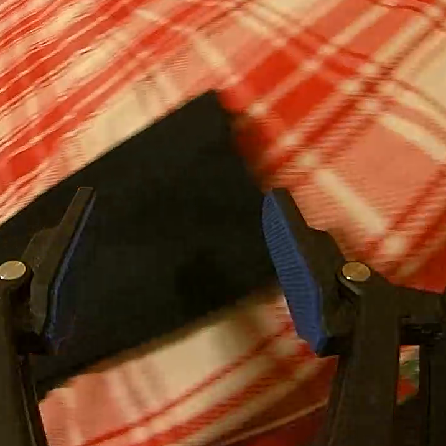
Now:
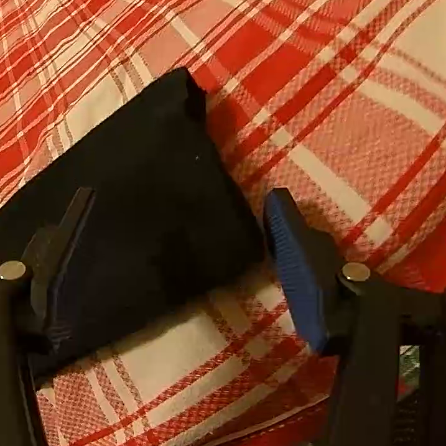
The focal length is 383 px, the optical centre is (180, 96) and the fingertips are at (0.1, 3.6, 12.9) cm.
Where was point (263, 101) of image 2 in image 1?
[288, 125]
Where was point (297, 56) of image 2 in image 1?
[321, 85]
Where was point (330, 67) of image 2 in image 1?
[352, 98]
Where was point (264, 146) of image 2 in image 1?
[289, 166]
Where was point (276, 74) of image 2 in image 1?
[301, 101]
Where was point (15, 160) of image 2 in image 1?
[30, 164]
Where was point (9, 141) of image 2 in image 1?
[23, 145]
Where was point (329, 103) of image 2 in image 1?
[351, 131]
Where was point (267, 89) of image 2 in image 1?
[293, 115]
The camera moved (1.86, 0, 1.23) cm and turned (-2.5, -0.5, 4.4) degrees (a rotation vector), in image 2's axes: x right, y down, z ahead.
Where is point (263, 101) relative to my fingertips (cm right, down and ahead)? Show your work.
Match in image 1: (288, 125)
Lens distortion: too large to triangulate
Estimated depth ≈ 17.1 cm
Right of the camera = (x - centre x) × depth / focal length = (263 - 180) × 17.1 / 383 = 3.7 cm
Down from the camera = (y - centre y) × depth / focal length = (101 - 96) × 17.1 / 383 = 0.2 cm
From the fingertips = (right, down, depth) - fingertips = (3.7, 0.2, 17.1) - (0.1, 3.6, 12.9) = (3.6, -3.4, 4.2) cm
Is that point where the fingertips would close? no
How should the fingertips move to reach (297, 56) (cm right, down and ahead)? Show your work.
Match in image 1: (321, 85)
Lens distortion: too large to triangulate
Estimated depth ≈ 17.7 cm
Right of the camera ≈ 5.6 cm
Down from the camera ≈ -1.9 cm
From the fingertips = (right, down, depth) - fingertips = (5.6, -1.9, 17.7) - (0.1, 3.6, 12.9) = (5.5, -5.5, 4.8) cm
Is that point where the fingertips would close? no
